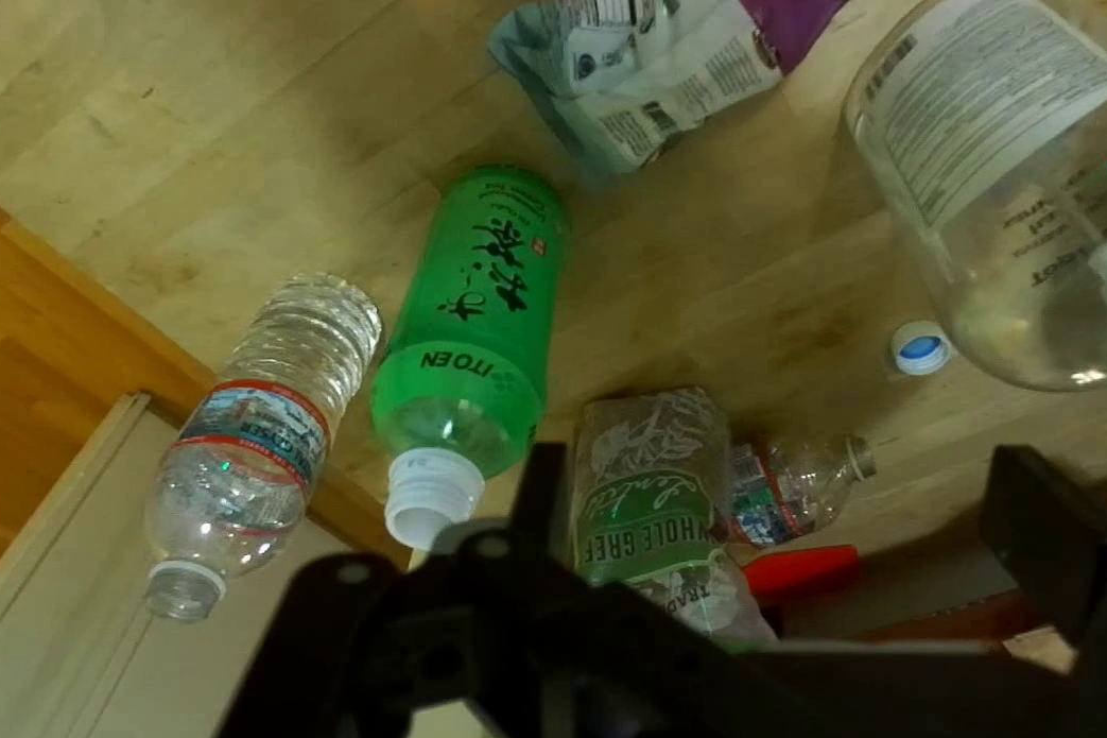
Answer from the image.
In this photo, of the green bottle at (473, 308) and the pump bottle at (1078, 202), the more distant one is the green bottle.
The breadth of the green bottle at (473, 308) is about 0.06 meters.
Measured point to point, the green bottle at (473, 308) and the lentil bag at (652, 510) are 0.15 meters apart.
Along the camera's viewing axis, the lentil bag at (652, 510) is 0.39 meters out.
